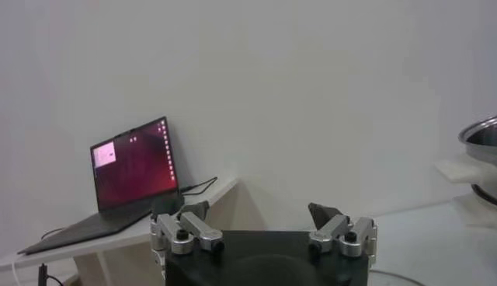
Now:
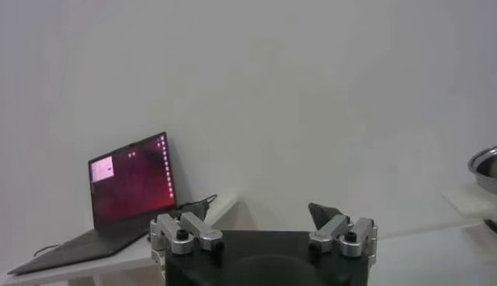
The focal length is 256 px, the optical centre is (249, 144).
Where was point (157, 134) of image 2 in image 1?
[157, 118]
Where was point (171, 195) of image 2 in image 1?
[172, 178]
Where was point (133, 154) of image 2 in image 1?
[134, 139]
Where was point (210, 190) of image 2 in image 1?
[210, 172]
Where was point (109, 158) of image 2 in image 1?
[111, 143]
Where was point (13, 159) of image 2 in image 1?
[16, 147]
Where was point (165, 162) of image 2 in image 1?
[166, 146]
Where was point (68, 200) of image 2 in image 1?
[72, 186]
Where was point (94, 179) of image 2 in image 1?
[96, 165]
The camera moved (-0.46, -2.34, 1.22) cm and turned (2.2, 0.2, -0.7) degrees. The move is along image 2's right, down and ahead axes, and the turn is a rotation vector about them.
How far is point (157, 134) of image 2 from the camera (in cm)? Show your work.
Match in image 1: (157, 118)
Lens distortion: small
Corrected for the turn = (157, 118) rotated by (-2.2, -0.2, 0.7) degrees = (157, 127)
Shift in y = 127 − 134 = -7 px, too small to triangulate
Depth by eye ≈ 86.0 cm
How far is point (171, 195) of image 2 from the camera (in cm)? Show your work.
Match in image 1: (172, 178)
Lens distortion: small
Corrected for the turn = (172, 178) rotated by (-2.2, -0.2, 0.7) degrees = (170, 187)
Shift in y = 187 − 195 = -8 px, too small to triangulate
Depth by eye ≈ 79.8 cm
